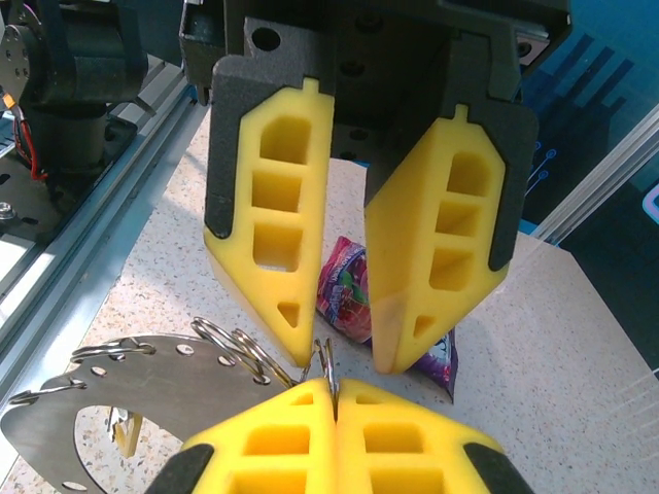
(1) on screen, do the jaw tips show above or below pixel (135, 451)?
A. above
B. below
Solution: A
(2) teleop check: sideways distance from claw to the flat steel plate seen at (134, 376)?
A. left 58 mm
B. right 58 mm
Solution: A
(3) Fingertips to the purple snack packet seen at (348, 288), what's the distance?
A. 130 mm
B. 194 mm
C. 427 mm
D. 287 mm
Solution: D
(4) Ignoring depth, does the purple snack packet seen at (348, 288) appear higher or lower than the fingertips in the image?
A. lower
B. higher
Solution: B
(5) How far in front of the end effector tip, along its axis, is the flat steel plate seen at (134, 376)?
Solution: 19 mm
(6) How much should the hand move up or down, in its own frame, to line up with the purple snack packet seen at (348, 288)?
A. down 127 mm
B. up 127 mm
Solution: A
